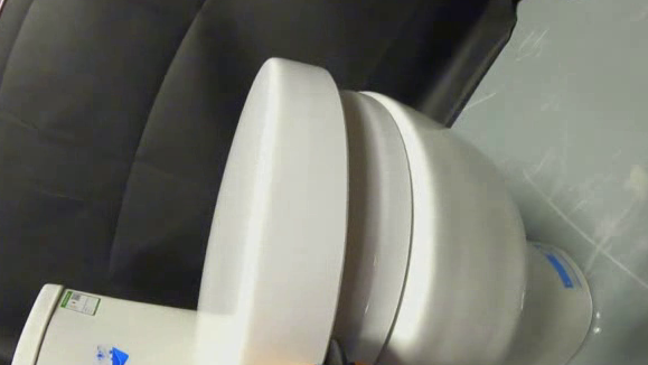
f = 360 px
| the pale grey floor seen at 616,131 depth from viewpoint | 21.6 in |
| estimated depth of the surface at 479,44 | 36.9 in |
| the surface at 46,300 depth | 17.4 in |
| measured depth of the surface at 603,253 | 18.9 in |
| nearer to lens (the surface at 43,331 / the surface at 69,159) | the surface at 43,331 |
